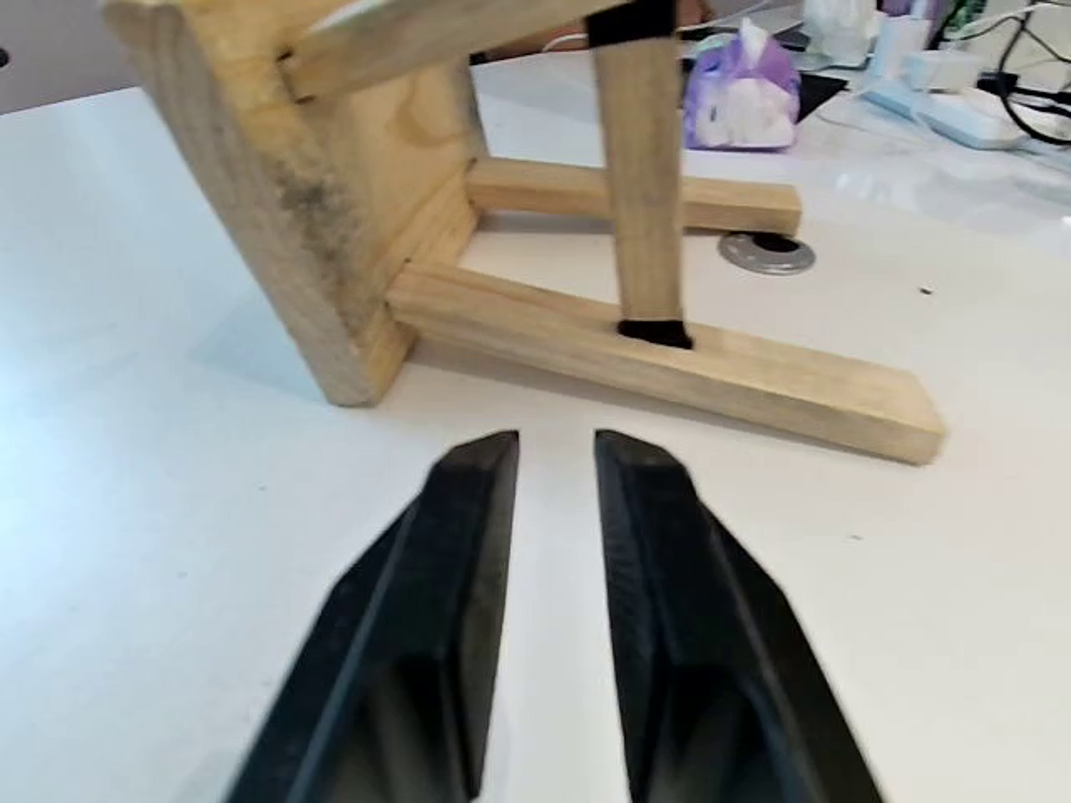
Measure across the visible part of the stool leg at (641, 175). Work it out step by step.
Real size ≈ 2.3 cm
Endpoints: (610, 178), (680, 172)
Size in the image = sqrt((680 - 610)^2 + (178 - 172)^2) = 70 px
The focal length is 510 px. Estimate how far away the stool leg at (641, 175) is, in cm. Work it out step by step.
Distance = focal length * real size / size in the image = 510 * 2.3 / 70 = 16.8 cm
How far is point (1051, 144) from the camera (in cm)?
48.8
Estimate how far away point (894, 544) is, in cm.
17.3
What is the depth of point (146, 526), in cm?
18.2
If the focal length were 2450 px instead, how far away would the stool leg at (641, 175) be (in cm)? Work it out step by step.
Distance = focal length * real size / size in the image = 2450 * 2.3 / 70 = 80.5 cm
